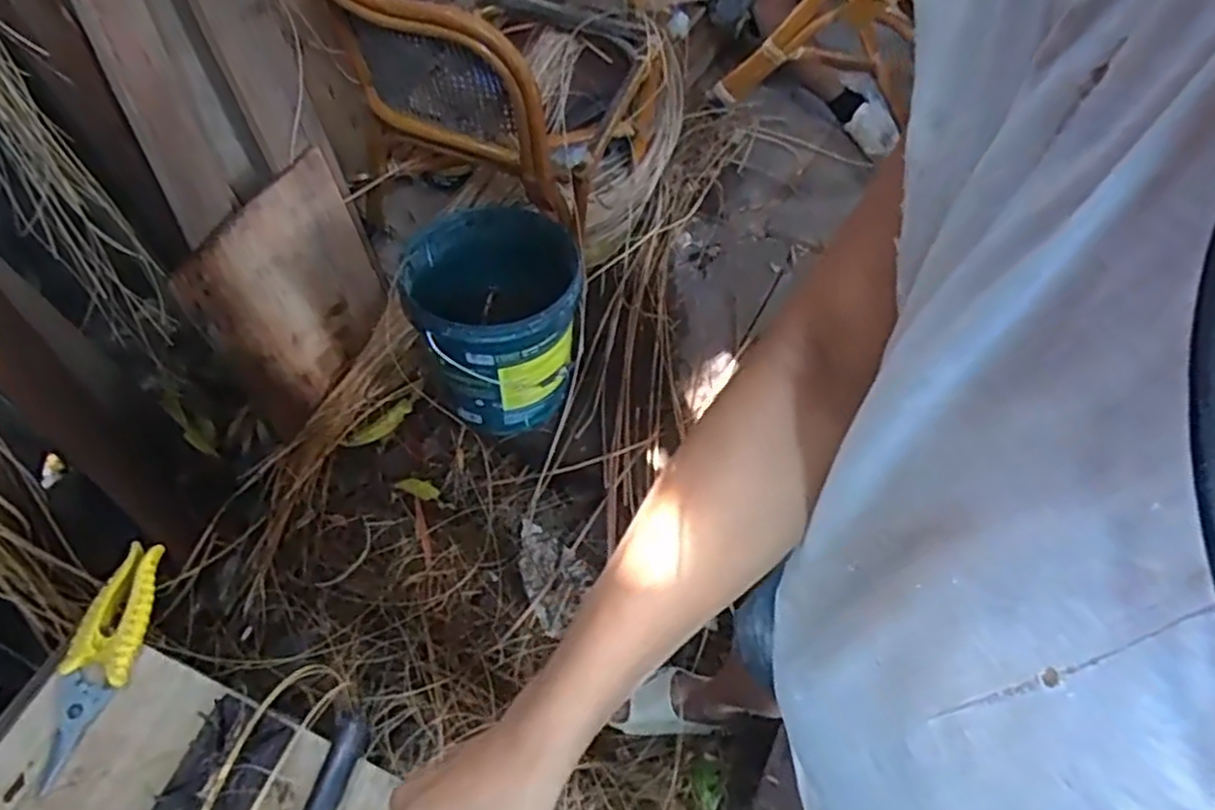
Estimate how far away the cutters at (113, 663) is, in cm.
52.9
